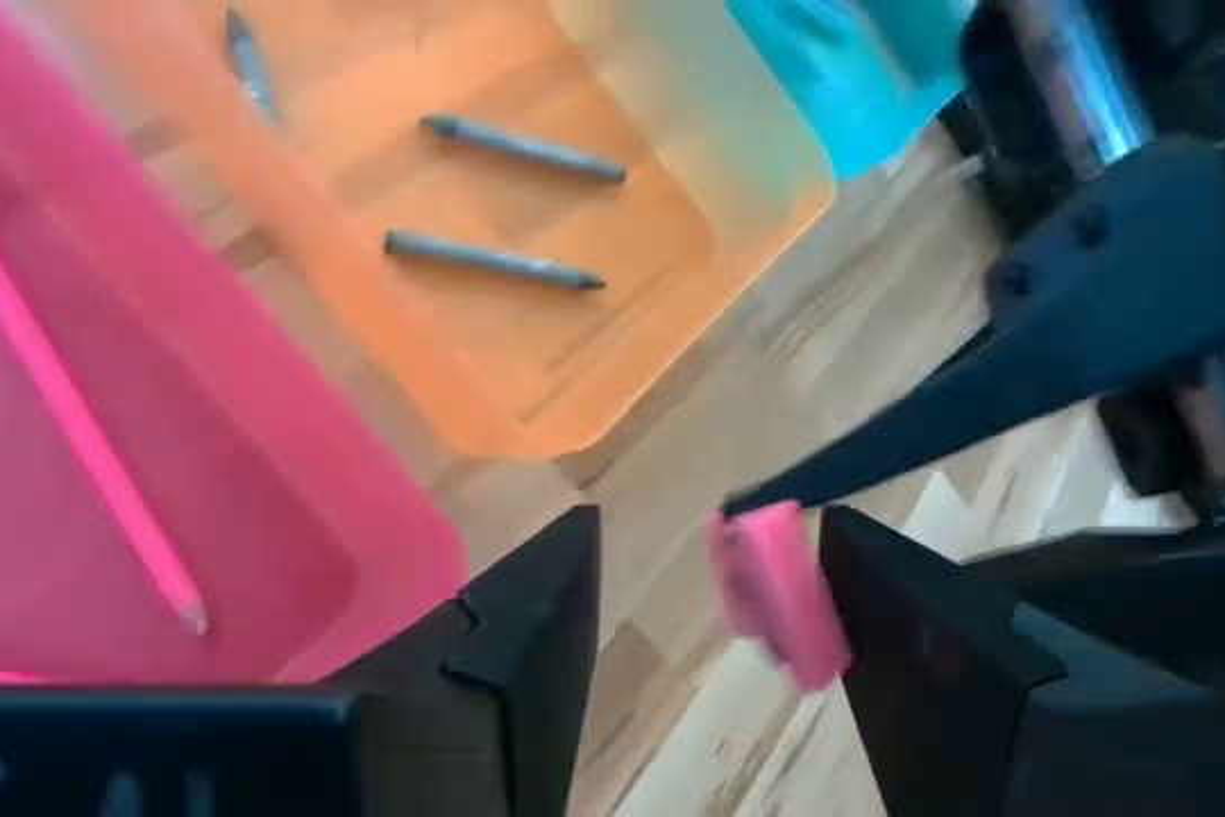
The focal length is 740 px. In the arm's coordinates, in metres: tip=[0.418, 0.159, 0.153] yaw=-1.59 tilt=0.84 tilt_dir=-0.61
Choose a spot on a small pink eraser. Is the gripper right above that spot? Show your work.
Small pink eraser: at (779, 595)
Where the gripper would land: (724, 543)
Gap right in the image ≈ 0.000 m
Gap up in the image ≈ -0.008 m
Image right, in the arm's axes = (cos(yaw), sin(yaw)) = (cos(-1.59), sin(-1.59)) = (-0.019, -1.000)
Image up, in the arm's axes = (-sin(yaw), cos(yaw)) = (1.000, -0.019)
Move = gap right × image right + gap up × image up = 0.000 × (-0.019, -1.000) + (-0.008) × (1.000, -0.019) = (-0.008, 0.000) m
Target = tip + move = (0.418, 0.159) + (-0.008, 0.000) = (0.410, 0.159) m
Distance to move = √((-0.008)² + 0.000²) = 0.008 m
Lined up (within 0.02 m)? 0.008 < 0.02, so yes
